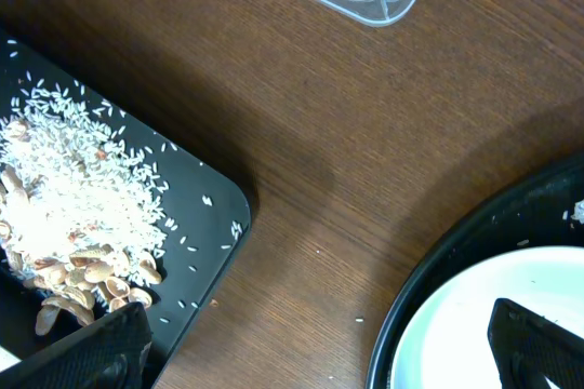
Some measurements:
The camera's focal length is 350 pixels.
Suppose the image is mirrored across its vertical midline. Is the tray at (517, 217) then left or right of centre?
left
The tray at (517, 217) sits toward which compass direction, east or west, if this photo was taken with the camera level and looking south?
west
